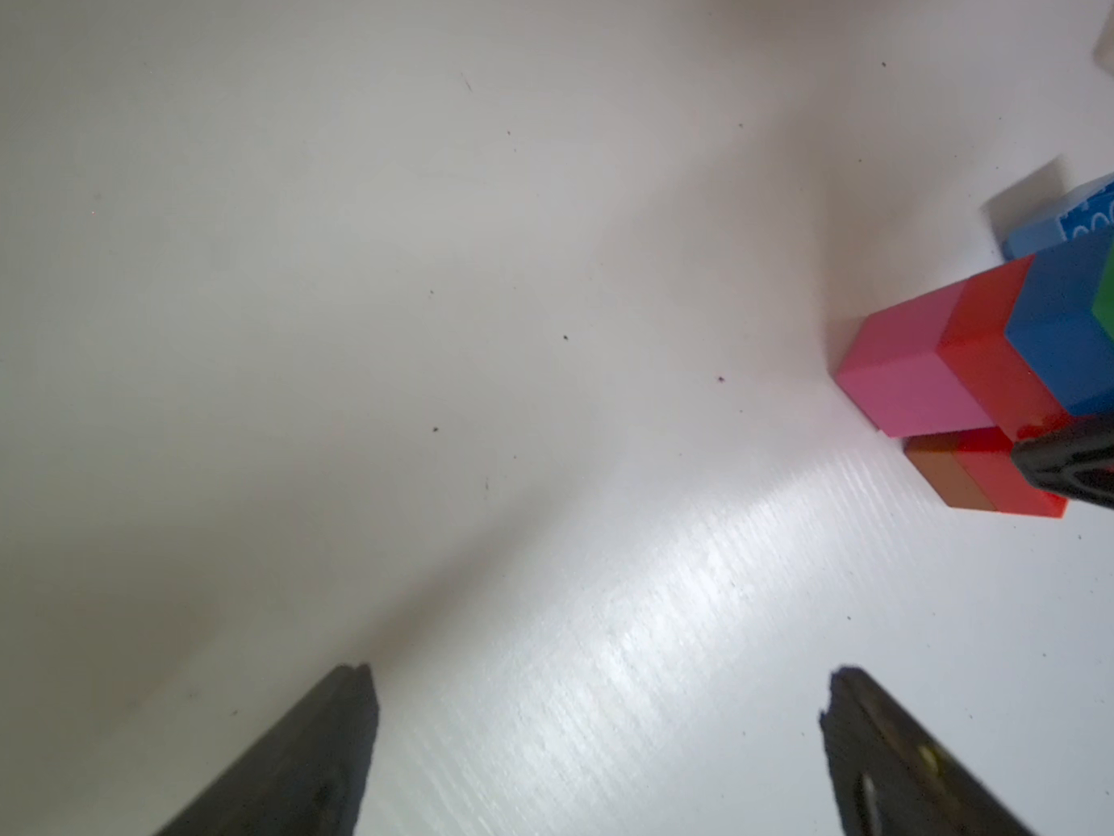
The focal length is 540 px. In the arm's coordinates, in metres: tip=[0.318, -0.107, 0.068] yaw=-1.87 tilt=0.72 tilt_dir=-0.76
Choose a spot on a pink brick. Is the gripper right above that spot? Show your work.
Pink brick: at (895, 378)
Going straight down, the gripper lands at: (525, 619)
Gap right in the image ≈ 0.116 m
Gap up in the image ≈ 0.065 m
Image right, in the arm's axes = (cos(yaw), sin(yaw)) = (cos(-1.87), sin(-1.87)) = (-0.295, -0.956)
Image up, in the arm's axes = (-sin(yaw), cos(yaw)) = (0.956, -0.295)
Move = gap right · image right + gap up · image up = 0.116 · (-0.295, -0.956) + 0.065 · (0.956, -0.295) = (0.028, -0.130) m
New position = tip + move = (0.318, -0.107) + (0.028, -0.130) = (0.346, -0.237) m
Length of the move = √(0.028² + (-0.130)²) = 0.133 m
Lined up (within 0.02 m)? 0.133 ≥ 0.02, so no
